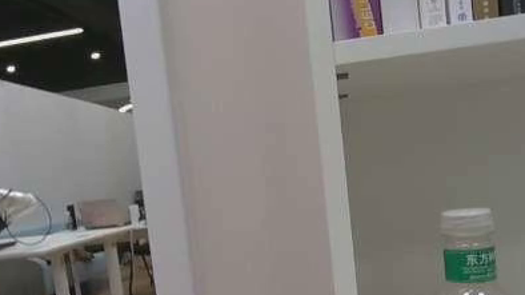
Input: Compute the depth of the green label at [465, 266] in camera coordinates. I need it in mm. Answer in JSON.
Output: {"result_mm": 419}
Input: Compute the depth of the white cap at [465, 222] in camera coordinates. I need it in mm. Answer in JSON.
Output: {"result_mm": 418}
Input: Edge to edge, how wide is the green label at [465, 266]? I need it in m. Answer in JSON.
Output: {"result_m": 0.026}
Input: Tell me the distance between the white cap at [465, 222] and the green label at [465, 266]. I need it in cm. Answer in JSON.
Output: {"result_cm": 3.5}
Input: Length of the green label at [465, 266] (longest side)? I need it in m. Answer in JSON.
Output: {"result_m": 0.038}
